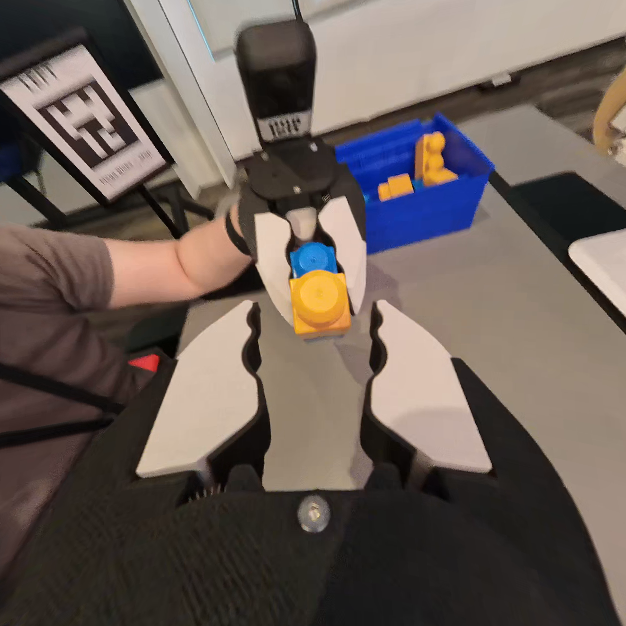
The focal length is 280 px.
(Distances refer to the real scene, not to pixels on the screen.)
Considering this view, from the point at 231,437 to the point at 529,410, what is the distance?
0.325m

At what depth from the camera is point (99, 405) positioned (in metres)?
0.374

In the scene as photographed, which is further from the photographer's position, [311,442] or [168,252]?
[168,252]

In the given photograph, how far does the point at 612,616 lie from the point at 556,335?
0.358 meters

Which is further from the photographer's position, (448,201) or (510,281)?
(448,201)

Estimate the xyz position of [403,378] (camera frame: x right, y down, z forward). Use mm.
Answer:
(28, 20, 83)

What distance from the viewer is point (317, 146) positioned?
231mm

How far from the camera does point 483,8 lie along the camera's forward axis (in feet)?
6.759

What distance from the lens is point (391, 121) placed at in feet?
8.155

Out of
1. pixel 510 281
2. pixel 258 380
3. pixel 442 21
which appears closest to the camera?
pixel 258 380

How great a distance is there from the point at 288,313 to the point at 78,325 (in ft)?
1.202

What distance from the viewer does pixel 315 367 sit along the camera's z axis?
1.228 ft

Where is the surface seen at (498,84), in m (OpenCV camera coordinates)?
(1.491, -1.829, 2.256)

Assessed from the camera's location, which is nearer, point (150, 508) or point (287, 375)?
point (150, 508)

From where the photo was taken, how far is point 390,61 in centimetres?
226.2

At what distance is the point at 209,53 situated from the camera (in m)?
2.171

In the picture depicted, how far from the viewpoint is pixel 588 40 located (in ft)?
7.250

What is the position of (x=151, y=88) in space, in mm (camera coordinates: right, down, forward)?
(-1180, -1636, 2108)

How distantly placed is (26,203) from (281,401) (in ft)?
12.055

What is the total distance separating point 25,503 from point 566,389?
563 millimetres

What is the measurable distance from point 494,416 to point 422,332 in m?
0.039

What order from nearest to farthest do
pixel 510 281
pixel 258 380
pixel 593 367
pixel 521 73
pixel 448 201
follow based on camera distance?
pixel 258 380, pixel 593 367, pixel 510 281, pixel 448 201, pixel 521 73

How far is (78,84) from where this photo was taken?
0.677m
